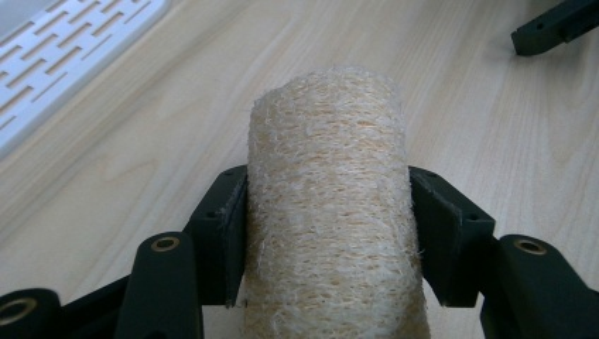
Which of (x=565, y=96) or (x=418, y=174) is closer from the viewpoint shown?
(x=418, y=174)

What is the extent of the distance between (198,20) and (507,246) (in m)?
0.186

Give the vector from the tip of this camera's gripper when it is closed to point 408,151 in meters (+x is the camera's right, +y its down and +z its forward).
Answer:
(0.043, -0.016, 0.035)

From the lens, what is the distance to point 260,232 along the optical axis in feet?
0.216

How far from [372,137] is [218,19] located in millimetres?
153

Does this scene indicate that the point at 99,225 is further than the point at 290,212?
Yes

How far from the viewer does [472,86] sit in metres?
0.166

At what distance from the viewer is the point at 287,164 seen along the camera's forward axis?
0.213ft

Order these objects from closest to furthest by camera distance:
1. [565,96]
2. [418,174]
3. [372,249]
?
[372,249] → [418,174] → [565,96]

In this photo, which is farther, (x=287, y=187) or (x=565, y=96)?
(x=565, y=96)

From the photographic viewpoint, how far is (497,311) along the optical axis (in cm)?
6.3

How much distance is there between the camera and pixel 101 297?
0.201 ft

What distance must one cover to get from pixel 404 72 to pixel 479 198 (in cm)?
7.7

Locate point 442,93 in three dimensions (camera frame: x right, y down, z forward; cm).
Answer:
(7.7, -4.1, 16.3)

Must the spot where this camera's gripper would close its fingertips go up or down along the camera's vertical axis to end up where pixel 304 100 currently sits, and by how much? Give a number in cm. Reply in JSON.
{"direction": "up", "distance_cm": 2.3}

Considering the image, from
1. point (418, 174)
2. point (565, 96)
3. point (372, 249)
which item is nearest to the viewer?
point (372, 249)

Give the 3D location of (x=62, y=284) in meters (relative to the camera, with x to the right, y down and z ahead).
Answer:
(-0.092, 0.045, 0.119)

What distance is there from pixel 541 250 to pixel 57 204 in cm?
17.0

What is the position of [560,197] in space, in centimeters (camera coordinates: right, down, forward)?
(12.1, 1.3, 14.1)

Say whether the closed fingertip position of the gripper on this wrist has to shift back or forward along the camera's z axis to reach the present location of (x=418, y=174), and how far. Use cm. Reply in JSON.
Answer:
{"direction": "back", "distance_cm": 2.5}

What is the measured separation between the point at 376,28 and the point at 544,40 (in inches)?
3.39

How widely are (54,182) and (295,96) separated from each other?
12.9cm

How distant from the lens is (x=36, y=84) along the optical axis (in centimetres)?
15.5

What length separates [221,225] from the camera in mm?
67

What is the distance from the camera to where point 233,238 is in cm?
7.1

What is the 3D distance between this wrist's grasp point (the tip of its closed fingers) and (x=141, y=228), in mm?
79

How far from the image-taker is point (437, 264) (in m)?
0.075
